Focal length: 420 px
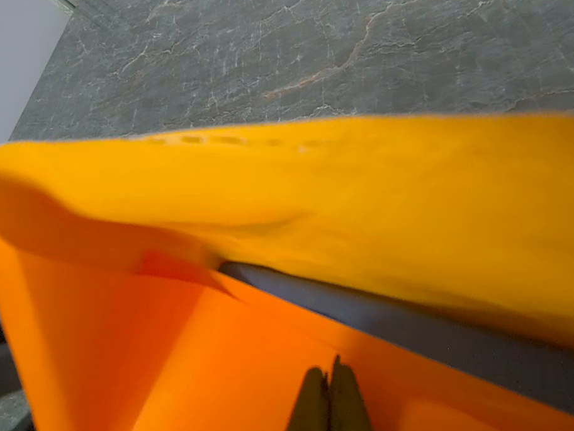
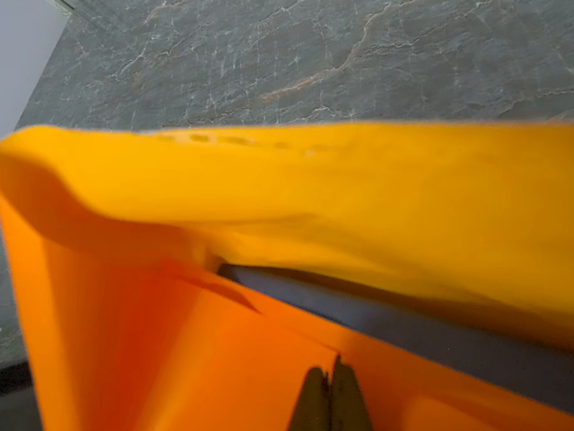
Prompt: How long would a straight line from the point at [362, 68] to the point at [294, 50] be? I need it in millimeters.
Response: 71 millimetres.

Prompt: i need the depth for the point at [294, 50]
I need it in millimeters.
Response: 337 millimetres.

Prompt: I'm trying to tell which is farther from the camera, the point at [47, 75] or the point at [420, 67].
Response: The point at [47, 75].

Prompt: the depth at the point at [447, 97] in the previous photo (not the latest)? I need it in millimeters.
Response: 250 millimetres.

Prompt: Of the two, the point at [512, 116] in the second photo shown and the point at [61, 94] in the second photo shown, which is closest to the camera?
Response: The point at [512, 116] in the second photo shown.

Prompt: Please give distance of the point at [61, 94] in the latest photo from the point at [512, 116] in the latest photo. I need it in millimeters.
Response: 521 millimetres.

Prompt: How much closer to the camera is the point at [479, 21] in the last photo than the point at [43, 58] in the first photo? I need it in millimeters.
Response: 356 millimetres.

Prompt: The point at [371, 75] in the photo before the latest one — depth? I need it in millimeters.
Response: 288 millimetres.

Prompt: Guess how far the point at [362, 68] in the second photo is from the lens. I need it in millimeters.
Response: 293 millimetres.

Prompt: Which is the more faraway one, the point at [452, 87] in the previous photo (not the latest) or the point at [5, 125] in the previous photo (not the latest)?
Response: The point at [5, 125] in the previous photo (not the latest).

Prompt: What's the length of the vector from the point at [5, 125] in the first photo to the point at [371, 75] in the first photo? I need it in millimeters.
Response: 515 millimetres.

